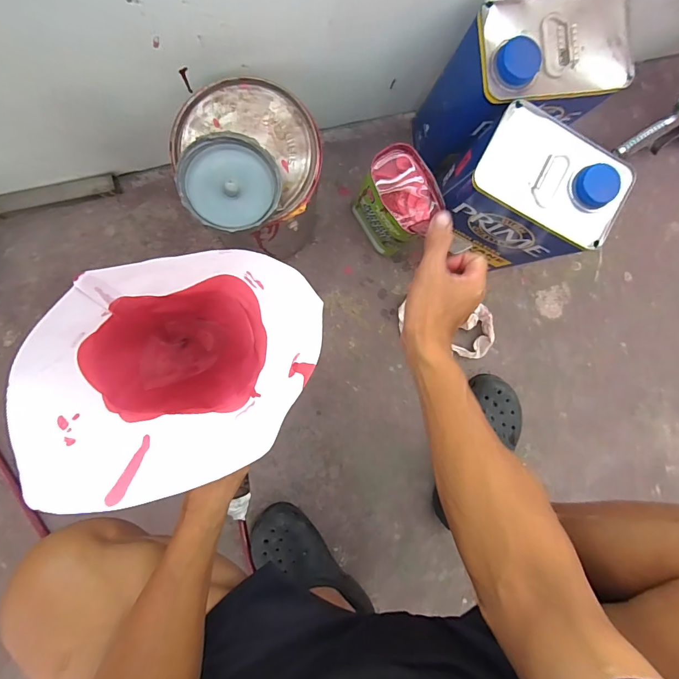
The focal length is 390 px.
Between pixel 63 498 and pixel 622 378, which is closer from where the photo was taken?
pixel 63 498

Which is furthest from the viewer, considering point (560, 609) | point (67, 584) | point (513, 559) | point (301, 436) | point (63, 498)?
point (301, 436)

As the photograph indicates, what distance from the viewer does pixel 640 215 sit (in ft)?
2.334

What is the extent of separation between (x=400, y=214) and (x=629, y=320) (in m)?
0.509

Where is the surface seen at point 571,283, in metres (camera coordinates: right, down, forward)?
(0.413, -0.101, 0.700)

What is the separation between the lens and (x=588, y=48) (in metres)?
0.424

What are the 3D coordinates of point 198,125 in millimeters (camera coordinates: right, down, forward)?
(-156, -235, 419)

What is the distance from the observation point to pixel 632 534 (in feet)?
1.225

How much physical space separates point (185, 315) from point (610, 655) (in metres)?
0.311

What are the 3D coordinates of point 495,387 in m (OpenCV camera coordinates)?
(0.261, 0.080, 0.653)

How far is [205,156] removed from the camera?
40.4 centimetres

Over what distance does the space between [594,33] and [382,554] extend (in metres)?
0.787

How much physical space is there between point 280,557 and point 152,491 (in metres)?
0.536

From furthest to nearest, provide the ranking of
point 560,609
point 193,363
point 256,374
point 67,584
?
point 67,584 > point 560,609 > point 193,363 > point 256,374

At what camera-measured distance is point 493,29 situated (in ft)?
1.347

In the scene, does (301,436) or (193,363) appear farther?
(301,436)

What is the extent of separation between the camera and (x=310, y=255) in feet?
2.130

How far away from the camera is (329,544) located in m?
0.671

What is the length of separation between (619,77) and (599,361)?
46.2 centimetres

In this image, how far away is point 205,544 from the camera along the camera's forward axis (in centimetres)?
34.6

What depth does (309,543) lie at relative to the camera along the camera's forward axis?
0.623 meters

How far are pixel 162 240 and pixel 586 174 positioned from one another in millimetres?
582

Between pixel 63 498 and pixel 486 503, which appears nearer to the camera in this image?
pixel 63 498
